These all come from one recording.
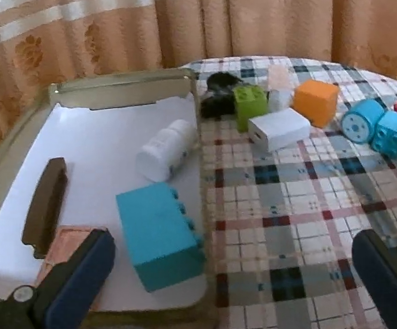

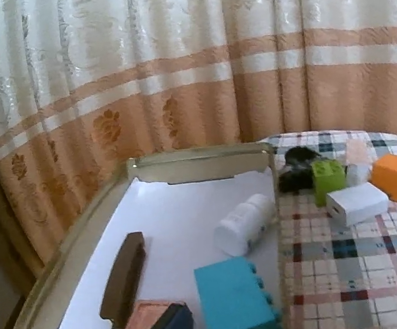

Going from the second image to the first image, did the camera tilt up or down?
Down
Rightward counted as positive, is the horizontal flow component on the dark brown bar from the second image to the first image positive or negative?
Negative
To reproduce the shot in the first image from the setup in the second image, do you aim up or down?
Down
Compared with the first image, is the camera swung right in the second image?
No
